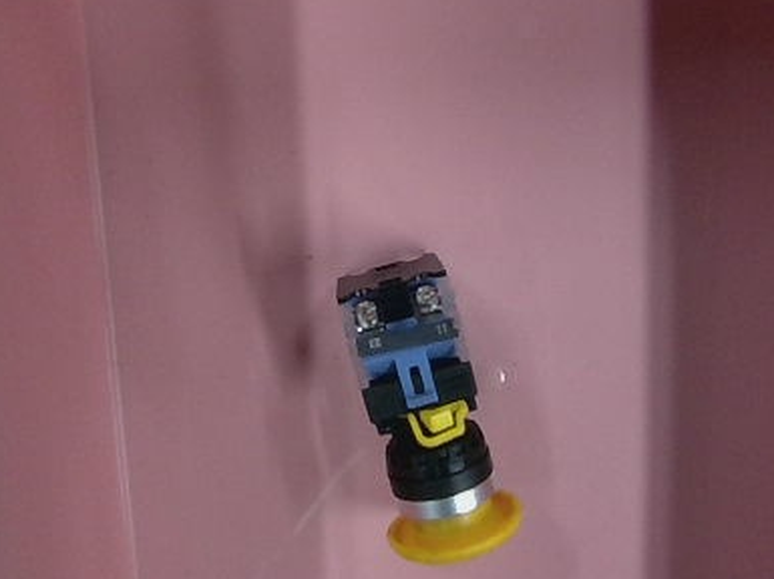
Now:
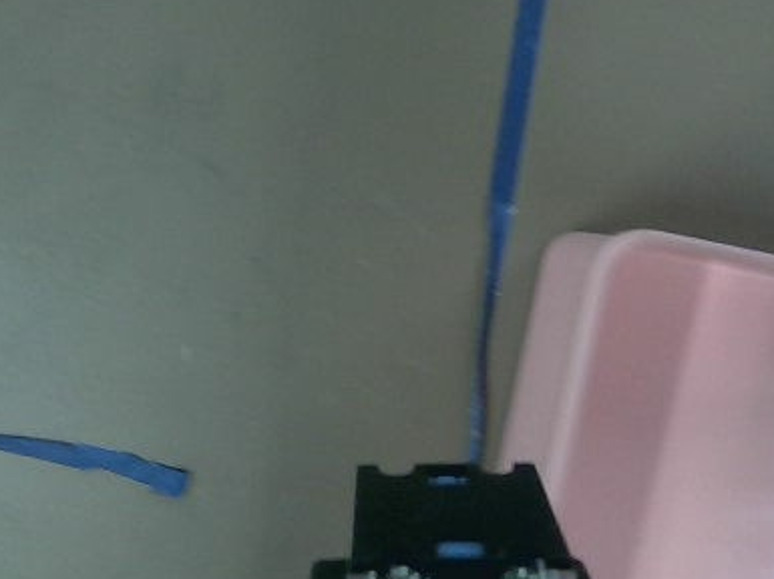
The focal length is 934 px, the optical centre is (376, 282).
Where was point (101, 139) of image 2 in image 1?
out of view
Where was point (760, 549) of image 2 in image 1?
[480, 231]
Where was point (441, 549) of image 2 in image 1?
moved
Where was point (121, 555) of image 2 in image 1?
out of view
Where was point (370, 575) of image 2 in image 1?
moved
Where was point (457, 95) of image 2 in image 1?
out of view
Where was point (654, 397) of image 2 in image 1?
[272, 55]
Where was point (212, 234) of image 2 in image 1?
out of view
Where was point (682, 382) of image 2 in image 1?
[303, 26]
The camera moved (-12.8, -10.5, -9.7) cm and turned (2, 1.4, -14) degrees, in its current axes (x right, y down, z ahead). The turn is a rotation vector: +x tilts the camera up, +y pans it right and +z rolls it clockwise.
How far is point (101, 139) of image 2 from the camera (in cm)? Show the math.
In image 1: out of view, so can't triangulate
Depth ≈ 34.2 cm
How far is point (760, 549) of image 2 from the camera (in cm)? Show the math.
In image 1: (480, 231)
Lens distortion: small
Corrected for the turn = (480, 231) rotated by (-2, -1.4, 14) degrees = (462, 287)
Disparity in x = 462 − 760 = -298 px
Pixels from centre = 462 − 376 = 86 px
Depth = (focal length × move right − pixels from centre × move ahead) / disparity = (934 × (-12.8) − 86 × (-9.7)) / (-298) = (-11955.2 − (-834.2)) / (-298) = -11121 / (-298) = 37.3 cm
